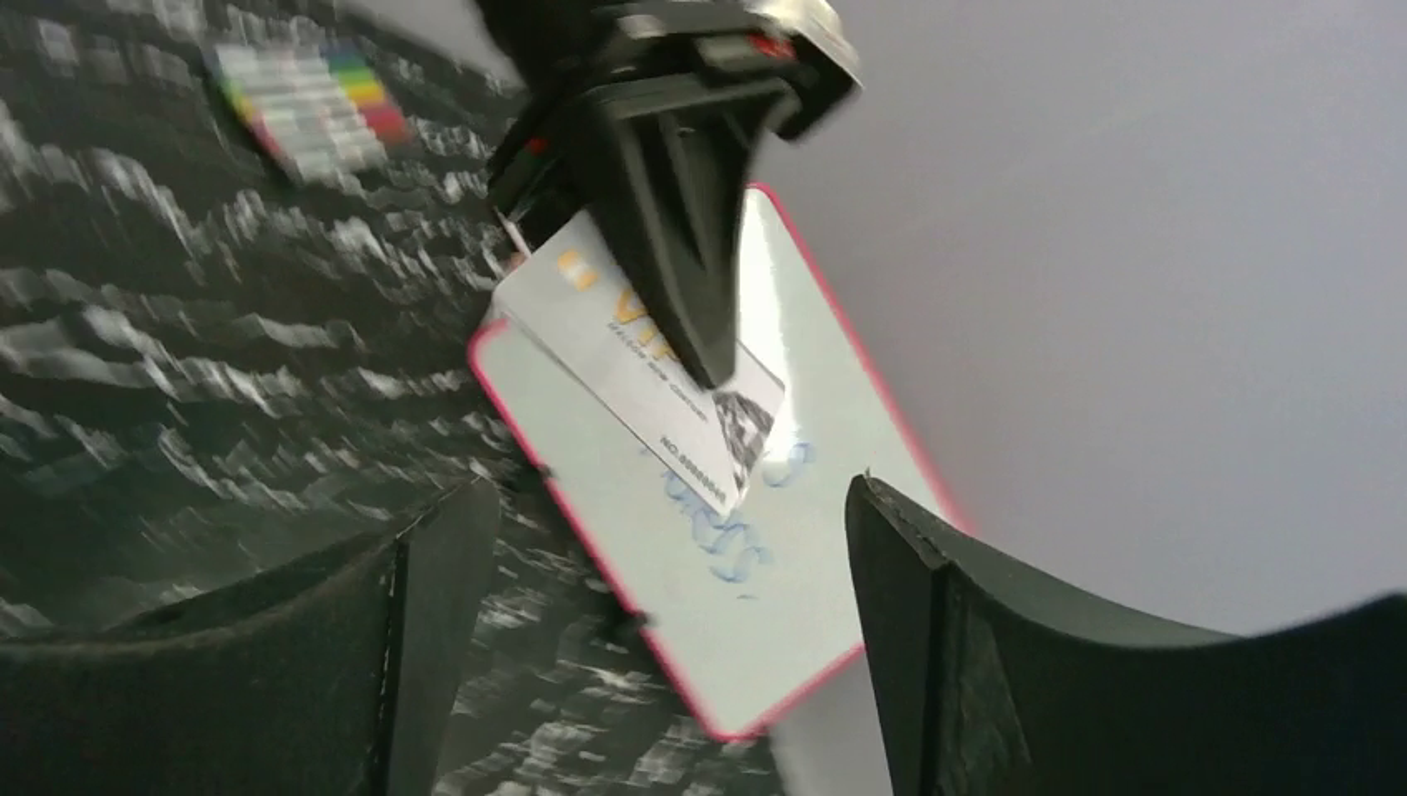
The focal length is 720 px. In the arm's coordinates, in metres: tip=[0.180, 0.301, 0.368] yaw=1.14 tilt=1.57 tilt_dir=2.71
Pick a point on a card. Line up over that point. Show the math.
Card: at (569, 299)
Spot straight below the gripper: (98, 774)
Offset right in the picture ≈ -0.018 m (measured in the arm's xy plane; from this camera angle, the point appears right of the landing spot)
Offset up in the picture ≈ 0.058 m
Picture right, in the arm's axes = (cos(yaw), sin(yaw)) = (cos(1.14), sin(1.14)) = (0.418, 0.909)
Picture up, in the arm's axes = (-sin(yaw), cos(yaw)) = (-0.909, 0.418)
Move = offset right × picture right + offset up × picture up = -0.018 × (0.418, 0.909) + 0.058 × (-0.909, 0.418) = (-0.060, 0.008) m
New position = tip + move = (0.180, 0.301) + (-0.060, 0.008) = (0.120, 0.309) m
Length of the move = √((-0.060)² + 0.008²) = 0.061 m
Lined up already (within 0.02 m)? 0.061 ≥ 0.02, so no
